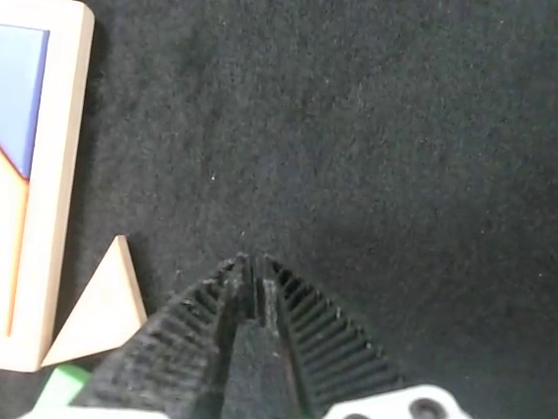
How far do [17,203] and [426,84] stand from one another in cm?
15.3

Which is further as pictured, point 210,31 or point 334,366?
point 210,31

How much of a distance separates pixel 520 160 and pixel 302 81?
0.282ft

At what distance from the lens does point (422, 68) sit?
166 millimetres

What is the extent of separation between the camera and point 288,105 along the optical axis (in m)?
0.166

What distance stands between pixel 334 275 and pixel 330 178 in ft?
0.118

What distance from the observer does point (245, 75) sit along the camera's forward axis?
0.167 m

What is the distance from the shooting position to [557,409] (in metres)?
0.166

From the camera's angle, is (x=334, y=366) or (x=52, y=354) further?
(x=52, y=354)

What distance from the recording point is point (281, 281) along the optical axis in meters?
0.123

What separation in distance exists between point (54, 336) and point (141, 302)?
0.035 meters

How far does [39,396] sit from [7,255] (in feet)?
0.175

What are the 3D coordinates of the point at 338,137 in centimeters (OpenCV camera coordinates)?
(2.2, -2.7, 16.6)

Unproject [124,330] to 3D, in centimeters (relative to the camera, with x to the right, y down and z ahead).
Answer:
(-5.4, 4.2, 15.9)

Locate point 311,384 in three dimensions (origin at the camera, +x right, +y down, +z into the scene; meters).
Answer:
(0.006, 0.034, 0.087)

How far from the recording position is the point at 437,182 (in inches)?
6.52

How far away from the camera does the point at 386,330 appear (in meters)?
0.166

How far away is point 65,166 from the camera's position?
162 mm

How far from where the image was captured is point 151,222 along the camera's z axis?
167 millimetres

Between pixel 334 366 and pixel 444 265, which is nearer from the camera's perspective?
pixel 334 366

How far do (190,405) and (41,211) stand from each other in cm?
10.9
